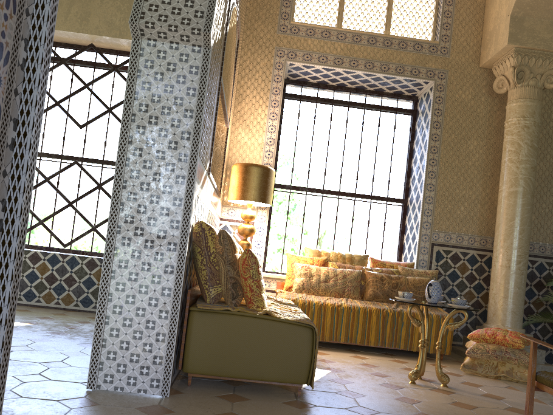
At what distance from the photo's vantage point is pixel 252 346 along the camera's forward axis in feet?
16.5

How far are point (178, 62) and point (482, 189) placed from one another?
7.08 m

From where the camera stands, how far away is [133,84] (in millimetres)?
4804

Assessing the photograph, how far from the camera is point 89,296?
31.2ft

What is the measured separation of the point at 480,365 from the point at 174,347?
4.81 meters

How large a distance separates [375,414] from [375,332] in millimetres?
3619

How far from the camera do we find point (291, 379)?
5.03 m

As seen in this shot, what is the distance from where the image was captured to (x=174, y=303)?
15.2ft

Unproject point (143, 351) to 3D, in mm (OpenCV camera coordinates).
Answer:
(-1148, 1246, 4608)

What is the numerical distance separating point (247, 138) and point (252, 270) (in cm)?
505

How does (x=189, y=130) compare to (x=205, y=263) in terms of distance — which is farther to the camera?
(x=205, y=263)

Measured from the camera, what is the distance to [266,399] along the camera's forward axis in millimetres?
4898

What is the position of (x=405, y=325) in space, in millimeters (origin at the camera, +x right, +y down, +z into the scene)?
(2033, 1866, 8411)

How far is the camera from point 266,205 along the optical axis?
30.4 ft

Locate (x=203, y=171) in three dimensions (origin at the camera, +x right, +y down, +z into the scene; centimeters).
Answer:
(-77, -38, 568)

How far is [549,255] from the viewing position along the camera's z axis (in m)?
10.0

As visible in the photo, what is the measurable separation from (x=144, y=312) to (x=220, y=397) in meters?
1.04

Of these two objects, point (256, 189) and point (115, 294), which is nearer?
point (115, 294)

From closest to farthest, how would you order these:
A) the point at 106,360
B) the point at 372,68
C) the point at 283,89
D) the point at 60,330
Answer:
1. the point at 106,360
2. the point at 60,330
3. the point at 372,68
4. the point at 283,89

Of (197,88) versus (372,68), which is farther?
(372,68)

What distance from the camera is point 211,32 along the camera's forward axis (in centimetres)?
474

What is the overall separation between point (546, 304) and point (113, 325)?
27.5ft

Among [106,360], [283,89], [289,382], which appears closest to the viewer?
[106,360]
